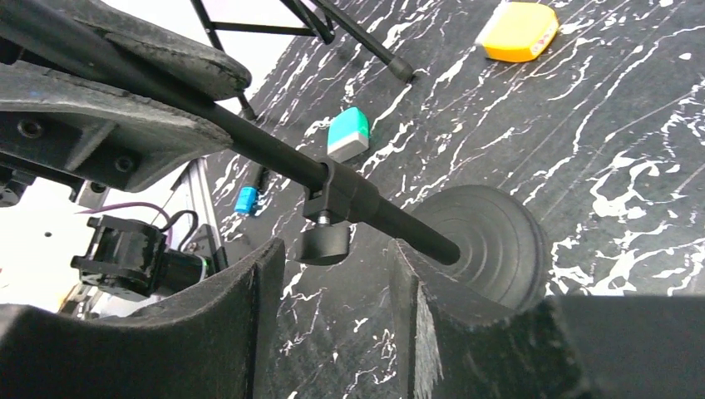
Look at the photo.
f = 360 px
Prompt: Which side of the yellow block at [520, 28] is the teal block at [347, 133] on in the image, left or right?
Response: left

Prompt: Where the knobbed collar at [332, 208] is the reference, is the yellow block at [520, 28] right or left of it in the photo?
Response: right

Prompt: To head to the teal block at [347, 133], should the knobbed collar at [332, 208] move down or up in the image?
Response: up

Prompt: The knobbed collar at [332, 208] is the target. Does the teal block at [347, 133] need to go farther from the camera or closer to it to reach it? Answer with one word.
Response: closer

